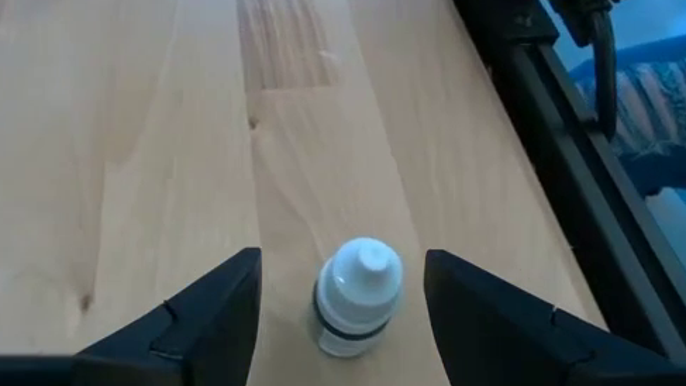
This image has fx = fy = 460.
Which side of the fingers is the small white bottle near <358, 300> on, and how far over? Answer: 0.2 cm right.
